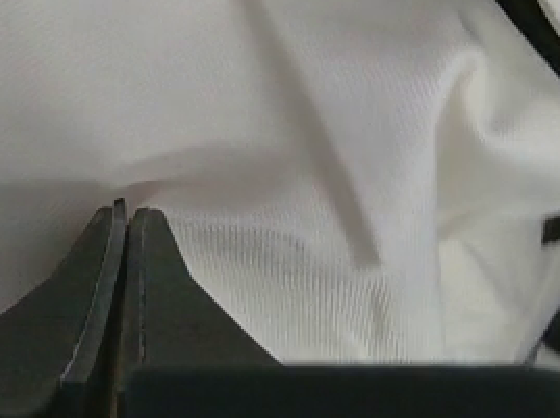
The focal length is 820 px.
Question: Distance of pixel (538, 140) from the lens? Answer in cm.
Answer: 18.5 centimeters

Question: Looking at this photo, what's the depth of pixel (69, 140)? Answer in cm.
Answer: 14.2 centimeters

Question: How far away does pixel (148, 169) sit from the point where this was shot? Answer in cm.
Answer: 15.2 centimeters

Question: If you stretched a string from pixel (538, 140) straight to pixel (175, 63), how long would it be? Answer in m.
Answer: 0.085 meters

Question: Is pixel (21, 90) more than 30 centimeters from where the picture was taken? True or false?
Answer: false

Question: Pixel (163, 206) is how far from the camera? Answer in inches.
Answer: 6.2 inches

